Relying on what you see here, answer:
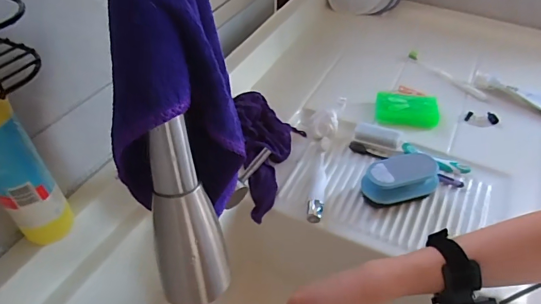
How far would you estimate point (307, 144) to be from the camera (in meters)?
0.700

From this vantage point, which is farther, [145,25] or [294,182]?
[294,182]

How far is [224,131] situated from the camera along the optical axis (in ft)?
0.791

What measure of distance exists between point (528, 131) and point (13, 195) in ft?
2.522

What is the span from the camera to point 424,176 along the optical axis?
564mm

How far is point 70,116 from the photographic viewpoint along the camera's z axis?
1.595 feet

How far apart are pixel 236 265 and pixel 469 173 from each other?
405mm

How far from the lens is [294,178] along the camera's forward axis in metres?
0.640

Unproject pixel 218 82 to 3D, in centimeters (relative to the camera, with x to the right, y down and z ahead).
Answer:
(-2.9, -3.9, 22.7)

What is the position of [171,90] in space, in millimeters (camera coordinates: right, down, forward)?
(-51, -31, 205)

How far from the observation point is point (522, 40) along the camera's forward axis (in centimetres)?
88.3

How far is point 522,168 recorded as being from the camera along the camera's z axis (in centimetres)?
63.7

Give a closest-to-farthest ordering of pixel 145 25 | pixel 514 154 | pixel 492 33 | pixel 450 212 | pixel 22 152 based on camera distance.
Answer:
pixel 145 25, pixel 22 152, pixel 450 212, pixel 514 154, pixel 492 33

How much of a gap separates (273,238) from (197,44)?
0.526 meters

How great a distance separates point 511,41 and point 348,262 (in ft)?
1.995

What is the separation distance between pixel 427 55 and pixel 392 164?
14.90 inches

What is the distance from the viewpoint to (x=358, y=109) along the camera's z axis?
0.744 metres

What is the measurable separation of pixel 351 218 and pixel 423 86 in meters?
0.357

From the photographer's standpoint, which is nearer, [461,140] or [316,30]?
[461,140]

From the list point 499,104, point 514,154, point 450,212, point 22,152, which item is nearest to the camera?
point 22,152

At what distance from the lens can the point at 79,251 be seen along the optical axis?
1.645 feet

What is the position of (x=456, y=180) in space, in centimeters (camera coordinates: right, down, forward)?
(29.0, 4.4, 62.6)

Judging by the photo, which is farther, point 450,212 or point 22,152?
point 450,212
